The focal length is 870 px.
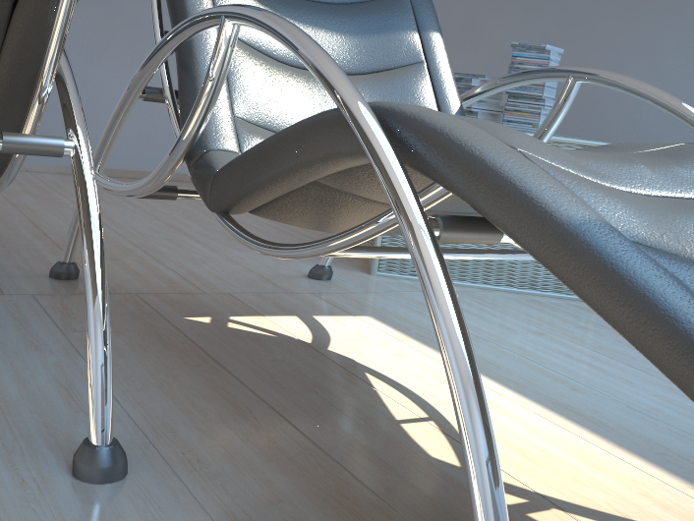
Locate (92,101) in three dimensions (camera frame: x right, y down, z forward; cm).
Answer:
(-126, -78, 428)

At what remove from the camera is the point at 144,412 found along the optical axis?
1.44m

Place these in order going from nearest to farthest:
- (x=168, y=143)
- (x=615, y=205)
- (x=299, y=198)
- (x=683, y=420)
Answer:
(x=615, y=205), (x=299, y=198), (x=683, y=420), (x=168, y=143)

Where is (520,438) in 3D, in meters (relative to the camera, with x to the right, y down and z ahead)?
(0.30, 0.31, 1.54)

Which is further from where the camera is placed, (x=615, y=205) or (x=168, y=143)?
(x=168, y=143)

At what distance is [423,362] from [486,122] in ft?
3.06

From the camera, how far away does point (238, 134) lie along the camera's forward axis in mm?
1646

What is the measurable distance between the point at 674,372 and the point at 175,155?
103cm

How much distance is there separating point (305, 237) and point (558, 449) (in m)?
1.96

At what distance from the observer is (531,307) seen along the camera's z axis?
2.63 m

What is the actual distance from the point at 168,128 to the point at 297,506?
3.58 m

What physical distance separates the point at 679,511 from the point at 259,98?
1.05 m

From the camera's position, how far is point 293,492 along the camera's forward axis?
1.23m

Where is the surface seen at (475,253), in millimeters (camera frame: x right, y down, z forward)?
(213, -12, 1447)

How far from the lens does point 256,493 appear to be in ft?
3.95

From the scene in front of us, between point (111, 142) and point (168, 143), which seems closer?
point (111, 142)

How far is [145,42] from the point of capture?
435 cm

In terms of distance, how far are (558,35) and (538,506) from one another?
9.58ft

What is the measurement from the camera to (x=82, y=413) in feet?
4.59

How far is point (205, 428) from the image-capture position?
141cm

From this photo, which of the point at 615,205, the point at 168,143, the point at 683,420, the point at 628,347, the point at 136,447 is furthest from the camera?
the point at 168,143

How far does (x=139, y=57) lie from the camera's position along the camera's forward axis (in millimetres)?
4347

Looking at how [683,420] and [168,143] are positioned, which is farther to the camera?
[168,143]
